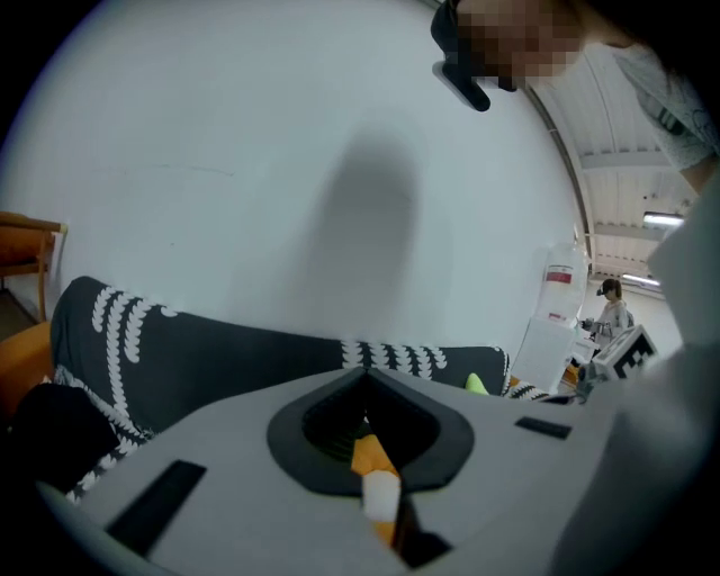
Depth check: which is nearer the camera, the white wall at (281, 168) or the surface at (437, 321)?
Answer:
The white wall at (281, 168)
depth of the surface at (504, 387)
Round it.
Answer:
About 55 cm
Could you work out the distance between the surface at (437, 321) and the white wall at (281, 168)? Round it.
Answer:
About 55 cm
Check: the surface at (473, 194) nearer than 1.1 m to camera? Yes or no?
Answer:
Yes
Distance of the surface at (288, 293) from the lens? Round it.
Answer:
About 33 cm
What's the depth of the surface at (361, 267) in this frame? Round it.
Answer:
About 37 cm
